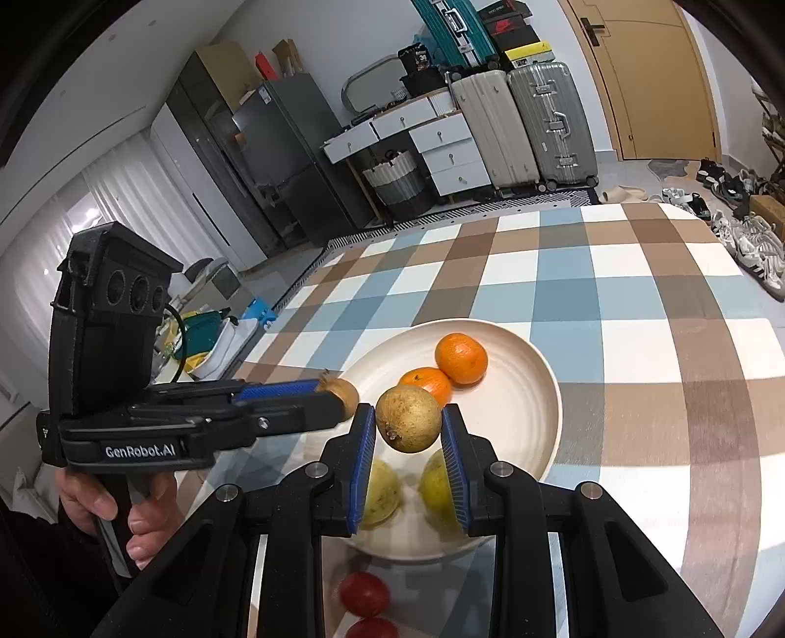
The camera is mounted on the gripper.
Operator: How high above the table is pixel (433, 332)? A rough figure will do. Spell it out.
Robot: Two centimetres.
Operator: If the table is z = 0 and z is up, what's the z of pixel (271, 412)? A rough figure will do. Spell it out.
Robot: Twelve centimetres.
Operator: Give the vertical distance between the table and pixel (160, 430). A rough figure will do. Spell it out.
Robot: Sixteen centimetres.
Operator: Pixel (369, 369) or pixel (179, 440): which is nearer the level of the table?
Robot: Pixel (369, 369).
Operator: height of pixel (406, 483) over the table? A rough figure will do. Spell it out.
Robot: Zero centimetres.
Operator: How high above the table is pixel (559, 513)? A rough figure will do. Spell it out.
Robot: Eleven centimetres.
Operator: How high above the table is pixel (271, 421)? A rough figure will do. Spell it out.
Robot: Twelve centimetres.
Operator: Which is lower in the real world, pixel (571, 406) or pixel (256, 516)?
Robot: Pixel (571, 406).
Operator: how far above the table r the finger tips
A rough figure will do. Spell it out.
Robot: Nine centimetres.
